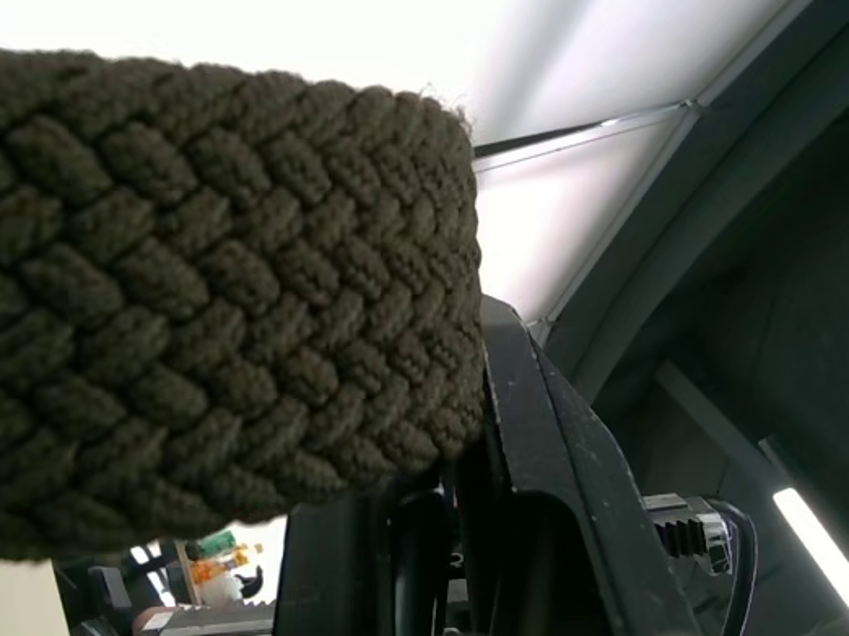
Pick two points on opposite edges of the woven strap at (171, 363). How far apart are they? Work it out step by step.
Actual size ≈ 4.1 cm
Edge pixels: (171, 65), (171, 535)
Apparent size = 535 − 65 = 470 px
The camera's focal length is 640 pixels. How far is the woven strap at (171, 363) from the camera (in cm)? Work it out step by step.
Distance from the camera = focal length × actual size ÷ apparent size = 640 × 4.1 ÷ 470 = 5.6 cm
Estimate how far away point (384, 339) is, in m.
0.059
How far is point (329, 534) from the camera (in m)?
0.062
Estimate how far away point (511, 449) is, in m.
0.064
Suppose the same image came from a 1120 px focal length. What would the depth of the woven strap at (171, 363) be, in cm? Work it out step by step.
Distance from the camera = focal length × actual size ÷ apparent size = 1120 × 4.1 ÷ 470 = 9.8 cm
